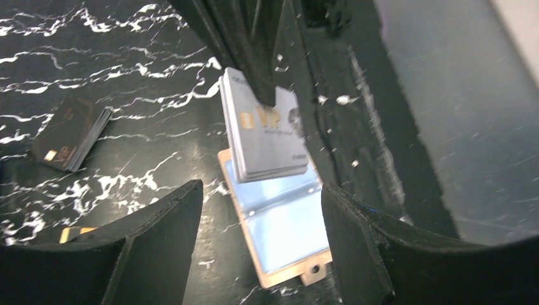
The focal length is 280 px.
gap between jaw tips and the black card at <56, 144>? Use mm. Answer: 296 mm
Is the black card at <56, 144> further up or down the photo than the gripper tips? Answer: up
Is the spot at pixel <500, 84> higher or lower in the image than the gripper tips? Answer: higher
